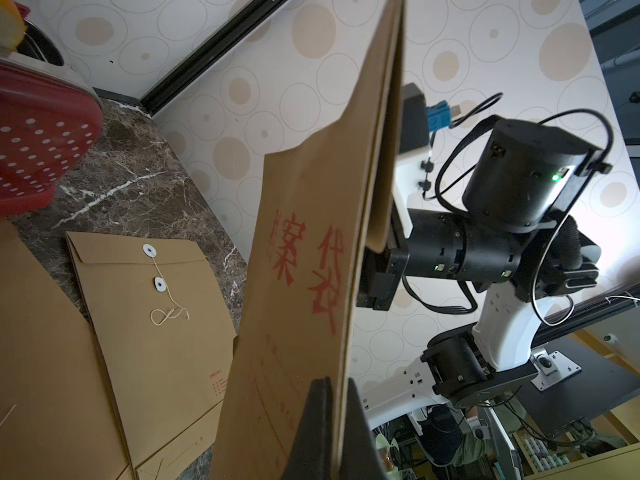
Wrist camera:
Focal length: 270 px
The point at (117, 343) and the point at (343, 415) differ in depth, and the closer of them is the point at (343, 415).
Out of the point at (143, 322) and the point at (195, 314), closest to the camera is the point at (143, 322).
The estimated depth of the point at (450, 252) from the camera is 8 inches.
